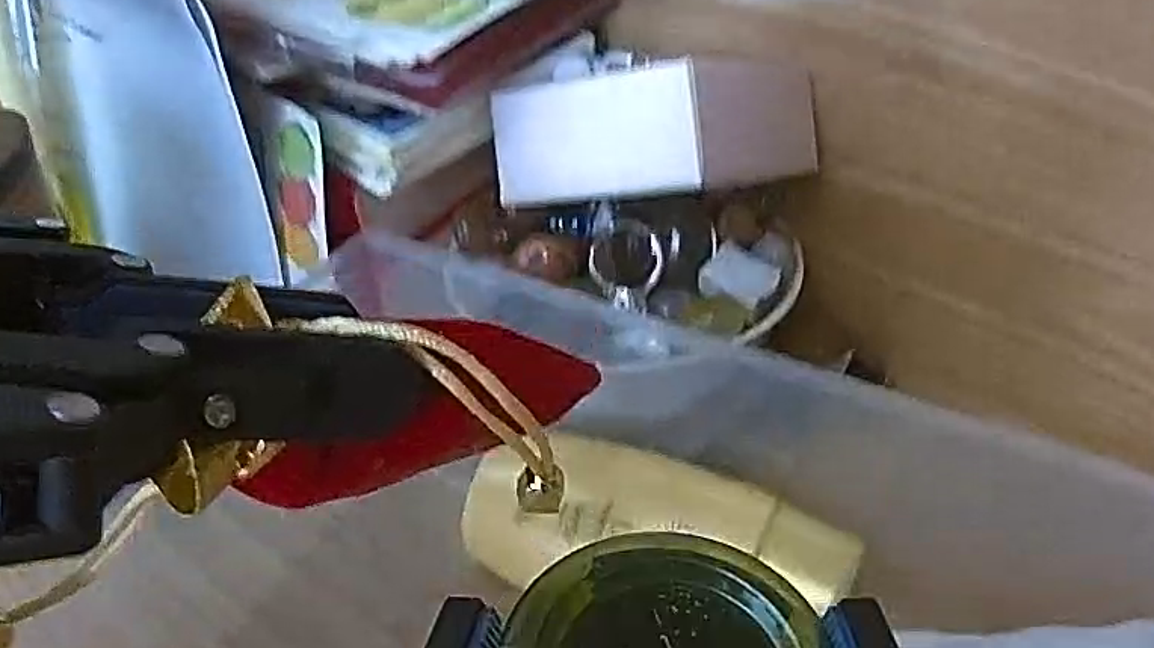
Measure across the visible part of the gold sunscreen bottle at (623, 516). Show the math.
True size ~ 9.9 cm
Edge pixels: (465, 505), (846, 533)
Size in pixels = sqrt((846 - 465)**2 + (533 - 505)**2) = 382 px
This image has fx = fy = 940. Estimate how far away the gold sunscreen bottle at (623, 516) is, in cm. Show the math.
Depth = focal length * true size / size in pixels = 940 * 9.9 / 382 = 24.4 cm
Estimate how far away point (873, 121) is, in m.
0.276
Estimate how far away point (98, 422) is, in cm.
9.6
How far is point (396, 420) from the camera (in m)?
0.161
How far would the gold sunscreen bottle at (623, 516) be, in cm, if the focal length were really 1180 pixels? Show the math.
Depth = focal length * true size / size in pixels = 1180 * 9.9 / 382 = 30.6 cm
